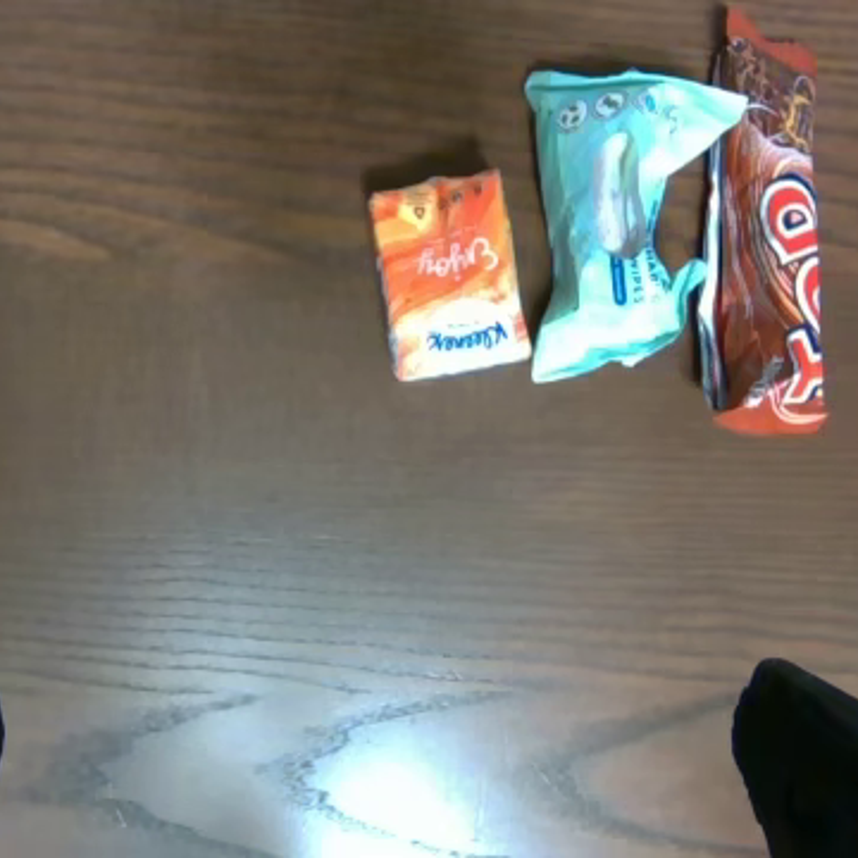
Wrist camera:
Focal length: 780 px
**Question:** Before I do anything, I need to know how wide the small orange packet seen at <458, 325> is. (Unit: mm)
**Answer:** around 49 millimetres

